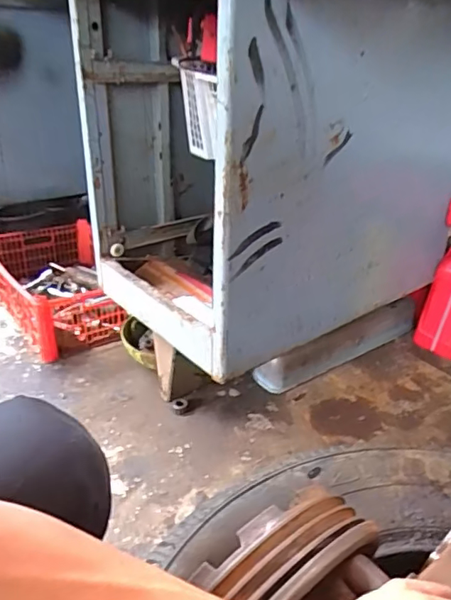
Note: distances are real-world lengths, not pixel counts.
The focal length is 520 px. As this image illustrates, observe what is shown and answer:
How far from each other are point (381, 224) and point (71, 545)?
77.5cm

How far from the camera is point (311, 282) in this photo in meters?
0.84

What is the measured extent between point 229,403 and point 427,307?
528 millimetres

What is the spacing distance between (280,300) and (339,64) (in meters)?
0.35

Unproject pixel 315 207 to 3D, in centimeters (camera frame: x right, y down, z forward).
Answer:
(13.6, -13.9, 77.1)

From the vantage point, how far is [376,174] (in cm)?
86.0

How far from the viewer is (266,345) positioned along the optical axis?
846 millimetres

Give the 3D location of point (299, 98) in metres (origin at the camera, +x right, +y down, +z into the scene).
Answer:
(0.098, -0.267, 0.683)

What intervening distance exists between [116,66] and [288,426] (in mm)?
700

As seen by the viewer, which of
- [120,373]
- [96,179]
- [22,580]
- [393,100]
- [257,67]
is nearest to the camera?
[22,580]

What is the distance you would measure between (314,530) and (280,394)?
654mm

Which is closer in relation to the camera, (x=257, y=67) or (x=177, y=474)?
(x=257, y=67)

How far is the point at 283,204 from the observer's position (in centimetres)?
73.4

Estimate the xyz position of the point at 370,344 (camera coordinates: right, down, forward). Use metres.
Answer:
(0.340, 0.104, 1.189)

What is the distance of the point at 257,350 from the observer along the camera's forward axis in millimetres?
841

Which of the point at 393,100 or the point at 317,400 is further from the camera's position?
the point at 317,400

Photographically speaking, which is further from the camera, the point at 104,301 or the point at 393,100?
the point at 104,301

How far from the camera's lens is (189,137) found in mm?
980

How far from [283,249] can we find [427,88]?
39.9cm

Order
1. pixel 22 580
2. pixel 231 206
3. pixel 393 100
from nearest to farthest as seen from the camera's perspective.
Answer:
pixel 22 580
pixel 231 206
pixel 393 100

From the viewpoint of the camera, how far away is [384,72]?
2.558 ft

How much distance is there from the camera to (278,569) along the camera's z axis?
36.5 cm

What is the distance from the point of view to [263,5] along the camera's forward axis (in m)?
0.58
